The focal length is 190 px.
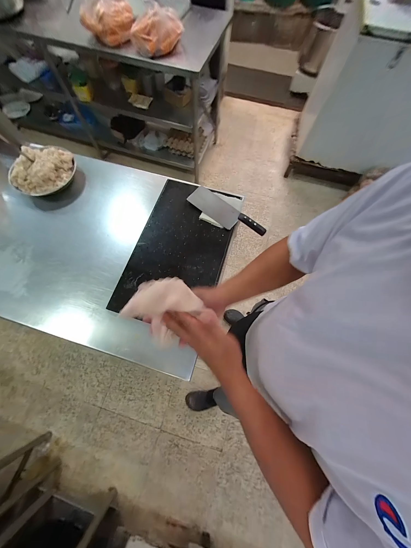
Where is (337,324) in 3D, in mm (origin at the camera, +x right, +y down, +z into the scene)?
(155, 60, 227)

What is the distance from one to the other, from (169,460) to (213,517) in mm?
360

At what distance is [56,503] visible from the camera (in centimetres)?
93.5

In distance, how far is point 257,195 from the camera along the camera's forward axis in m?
1.937

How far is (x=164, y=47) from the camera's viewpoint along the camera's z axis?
46.62 inches

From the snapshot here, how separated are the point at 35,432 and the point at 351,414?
71.45 inches

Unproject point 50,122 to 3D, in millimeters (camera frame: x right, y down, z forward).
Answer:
(-1595, -1564, 1985)

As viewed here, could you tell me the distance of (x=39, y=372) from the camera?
132.3 centimetres

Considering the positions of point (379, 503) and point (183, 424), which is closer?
point (379, 503)

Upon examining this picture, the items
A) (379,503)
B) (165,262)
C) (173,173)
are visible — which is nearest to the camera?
(379,503)

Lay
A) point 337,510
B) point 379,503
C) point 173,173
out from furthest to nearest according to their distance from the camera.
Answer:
point 173,173
point 337,510
point 379,503

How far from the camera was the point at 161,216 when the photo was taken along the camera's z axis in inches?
28.43

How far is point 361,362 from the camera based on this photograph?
0.639ft

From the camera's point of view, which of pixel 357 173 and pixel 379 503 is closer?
pixel 379 503

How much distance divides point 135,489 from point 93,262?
4.440 ft

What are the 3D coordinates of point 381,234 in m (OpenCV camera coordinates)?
(0.190, -0.043, 0.208)

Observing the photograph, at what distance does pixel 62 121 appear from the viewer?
1985 mm

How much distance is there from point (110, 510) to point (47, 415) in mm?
659

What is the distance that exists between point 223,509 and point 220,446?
282 millimetres

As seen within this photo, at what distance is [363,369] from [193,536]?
160.3 centimetres

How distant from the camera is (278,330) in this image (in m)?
0.339

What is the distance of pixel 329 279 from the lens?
24.1 centimetres

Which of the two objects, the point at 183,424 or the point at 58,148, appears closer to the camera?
the point at 58,148
